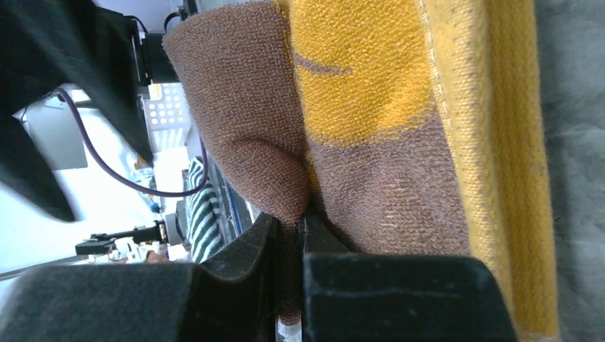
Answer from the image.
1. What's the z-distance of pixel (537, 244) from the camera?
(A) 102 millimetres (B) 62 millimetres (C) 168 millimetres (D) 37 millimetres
(B)
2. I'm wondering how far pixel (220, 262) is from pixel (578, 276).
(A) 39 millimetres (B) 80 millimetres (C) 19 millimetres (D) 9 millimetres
(B)
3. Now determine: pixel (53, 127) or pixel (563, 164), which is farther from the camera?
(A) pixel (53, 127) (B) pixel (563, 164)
(A)
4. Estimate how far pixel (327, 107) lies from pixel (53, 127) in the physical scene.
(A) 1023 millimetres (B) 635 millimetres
(A)
